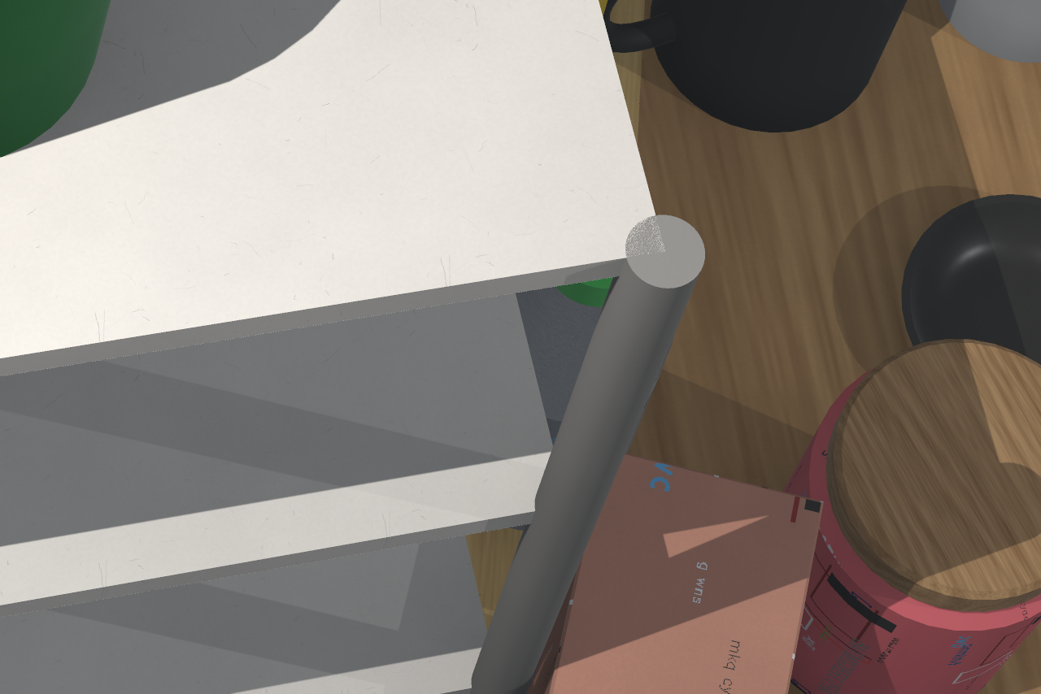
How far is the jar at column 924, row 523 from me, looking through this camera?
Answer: 90.8 cm.
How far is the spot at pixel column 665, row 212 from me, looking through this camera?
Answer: 107.6 cm.
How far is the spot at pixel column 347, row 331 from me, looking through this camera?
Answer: 73.0 cm.
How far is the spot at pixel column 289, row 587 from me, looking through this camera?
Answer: 85.2 cm.
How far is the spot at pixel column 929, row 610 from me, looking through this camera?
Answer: 91.5 cm.
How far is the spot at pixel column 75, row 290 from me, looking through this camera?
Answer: 57.5 cm.
